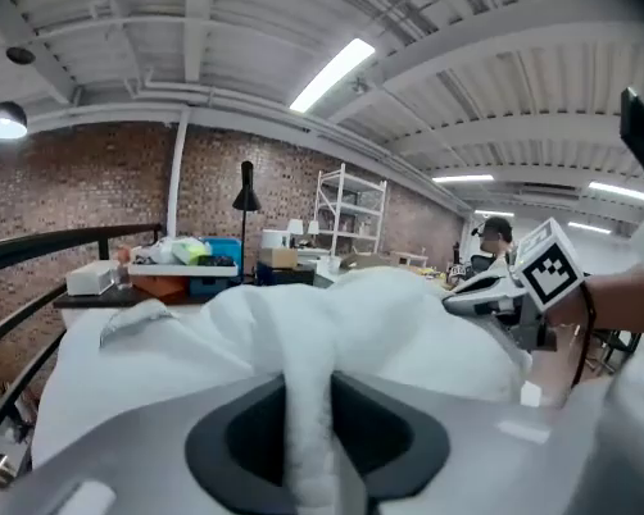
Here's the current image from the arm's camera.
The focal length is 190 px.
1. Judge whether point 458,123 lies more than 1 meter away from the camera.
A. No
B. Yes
B
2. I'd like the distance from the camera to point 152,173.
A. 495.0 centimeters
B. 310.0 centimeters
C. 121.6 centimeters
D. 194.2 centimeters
D
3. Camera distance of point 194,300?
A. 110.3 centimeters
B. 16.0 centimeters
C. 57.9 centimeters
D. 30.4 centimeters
C
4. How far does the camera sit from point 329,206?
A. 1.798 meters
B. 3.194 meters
B
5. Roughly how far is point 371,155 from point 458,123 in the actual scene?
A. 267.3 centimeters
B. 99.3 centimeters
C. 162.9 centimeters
C
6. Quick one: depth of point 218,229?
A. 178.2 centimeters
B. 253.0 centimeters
B
